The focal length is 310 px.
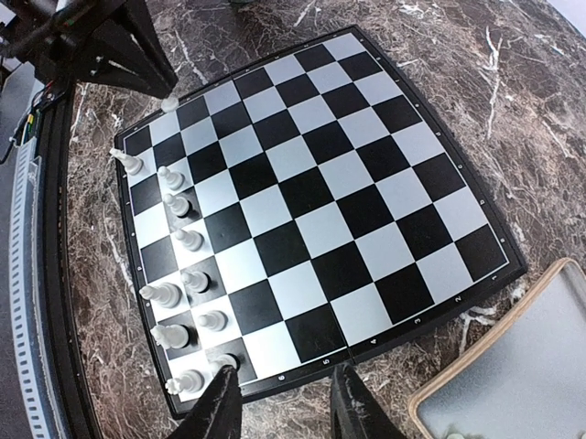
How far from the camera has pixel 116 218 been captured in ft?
0.91

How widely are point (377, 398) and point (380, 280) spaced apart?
0.08 m

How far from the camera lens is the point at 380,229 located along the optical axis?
20.8 centimetres

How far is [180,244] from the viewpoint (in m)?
0.24

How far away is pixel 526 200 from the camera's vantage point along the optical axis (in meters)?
0.20

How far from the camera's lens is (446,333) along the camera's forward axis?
191mm

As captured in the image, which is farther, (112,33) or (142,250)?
(142,250)

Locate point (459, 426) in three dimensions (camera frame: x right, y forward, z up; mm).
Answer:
(124, 165, -147)

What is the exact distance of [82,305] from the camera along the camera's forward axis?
0.26m

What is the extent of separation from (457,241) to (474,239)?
14mm

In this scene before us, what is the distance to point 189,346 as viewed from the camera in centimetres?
20.9

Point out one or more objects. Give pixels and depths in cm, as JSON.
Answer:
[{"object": "tray", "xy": [523, 375], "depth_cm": 16.5}]

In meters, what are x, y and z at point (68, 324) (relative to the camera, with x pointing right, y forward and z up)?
(-0.219, 0.254, -0.106)

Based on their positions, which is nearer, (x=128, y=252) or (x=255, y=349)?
(x=255, y=349)

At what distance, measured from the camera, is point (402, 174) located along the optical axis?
0.22m

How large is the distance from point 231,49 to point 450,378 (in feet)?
1.23

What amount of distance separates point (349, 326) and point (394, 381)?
55mm

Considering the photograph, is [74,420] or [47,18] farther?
[74,420]
